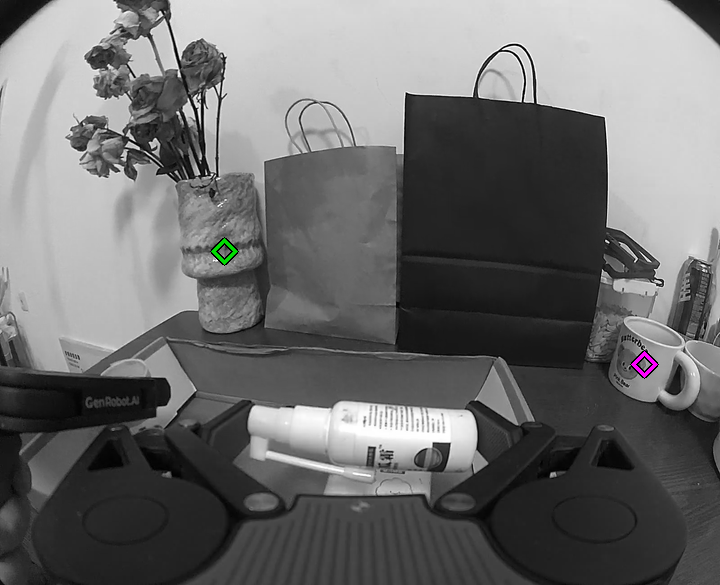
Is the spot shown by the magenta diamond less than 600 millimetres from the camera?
Yes

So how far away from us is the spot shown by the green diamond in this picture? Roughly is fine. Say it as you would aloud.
Four hundred forty-nine millimetres

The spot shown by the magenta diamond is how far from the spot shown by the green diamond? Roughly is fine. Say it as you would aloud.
Five hundred seventy-eight millimetres

